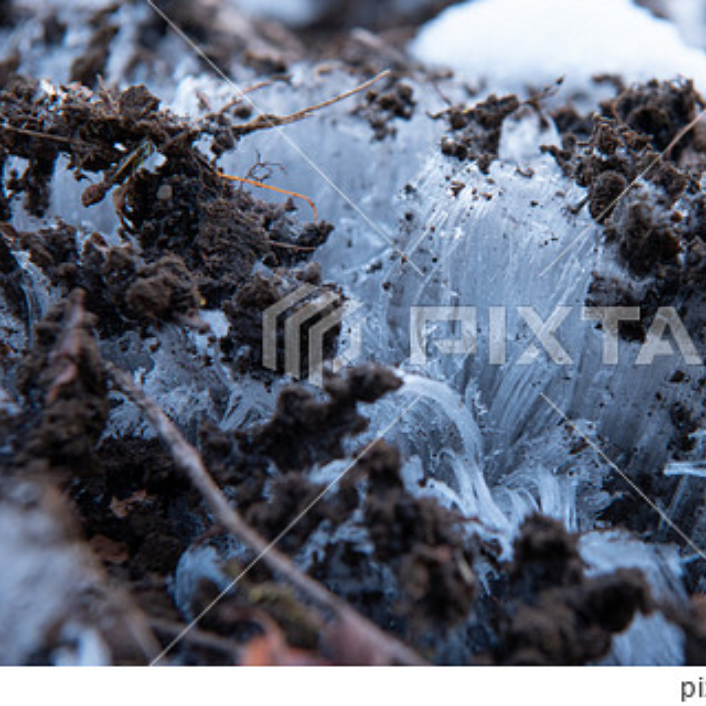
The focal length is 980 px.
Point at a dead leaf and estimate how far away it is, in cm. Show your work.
Location: (274, 649)
Edge pixels: (248, 643), (327, 662)
Span in the image = sqrt((327 - 248)**2 + (662 - 643)**2) = 81 px
True span ~ 1.2 cm
Depth = focal length * true span / span in the image = 980 * 1.2 / 81 = 14.5 cm
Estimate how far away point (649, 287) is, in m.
0.18
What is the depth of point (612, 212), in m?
0.19
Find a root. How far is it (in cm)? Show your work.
Location: (329, 607)
Edge pixels: (107, 365), (380, 662)
Span in the image = sqrt((380 - 107)**2 + (662 - 365)**2) = 403 px
True span ~ 6.0 cm
Depth = focal length * true span / span in the image = 980 * 6.0 / 403 = 14.6 cm
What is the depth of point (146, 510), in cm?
17.2
